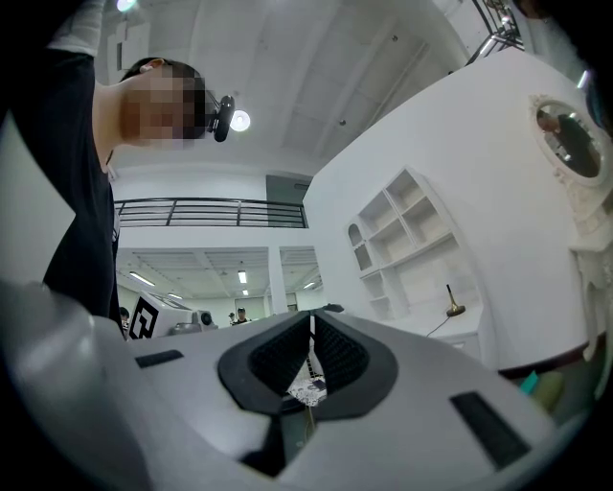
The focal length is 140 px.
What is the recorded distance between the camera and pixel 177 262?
2.529 meters

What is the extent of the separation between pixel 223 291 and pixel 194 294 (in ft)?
4.267

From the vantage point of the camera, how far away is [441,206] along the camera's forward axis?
2.798 ft

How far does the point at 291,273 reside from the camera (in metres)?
4.435

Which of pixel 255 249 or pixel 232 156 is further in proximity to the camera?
pixel 232 156

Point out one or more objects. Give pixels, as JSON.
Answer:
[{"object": "table lamp", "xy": [455, 308]}]

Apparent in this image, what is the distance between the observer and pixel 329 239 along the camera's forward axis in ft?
7.769

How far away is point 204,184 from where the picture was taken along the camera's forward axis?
285.2cm

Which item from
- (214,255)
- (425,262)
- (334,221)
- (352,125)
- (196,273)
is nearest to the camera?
(425,262)

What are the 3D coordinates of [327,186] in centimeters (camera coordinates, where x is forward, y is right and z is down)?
(245.3, 29.8, -97.5)

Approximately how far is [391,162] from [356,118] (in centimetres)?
366.1

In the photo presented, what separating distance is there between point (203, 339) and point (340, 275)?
84.63 inches

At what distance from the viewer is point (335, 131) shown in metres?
3.847

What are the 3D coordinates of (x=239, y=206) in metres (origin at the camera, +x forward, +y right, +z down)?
(2.803, -1.464, -0.733)

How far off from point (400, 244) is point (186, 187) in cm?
418.1

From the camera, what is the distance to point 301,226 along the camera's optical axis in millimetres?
3277

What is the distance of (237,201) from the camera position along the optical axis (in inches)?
111.73

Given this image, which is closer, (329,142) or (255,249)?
(255,249)
